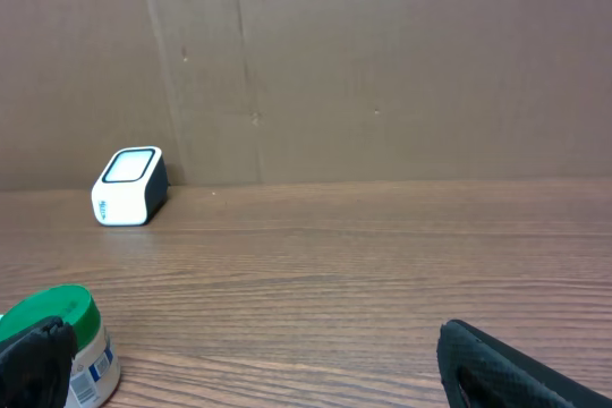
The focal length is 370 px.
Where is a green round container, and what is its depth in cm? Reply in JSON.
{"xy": [64, 300], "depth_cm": 27.7}
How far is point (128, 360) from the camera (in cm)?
32.7
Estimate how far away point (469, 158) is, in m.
0.56
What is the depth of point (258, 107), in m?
0.60
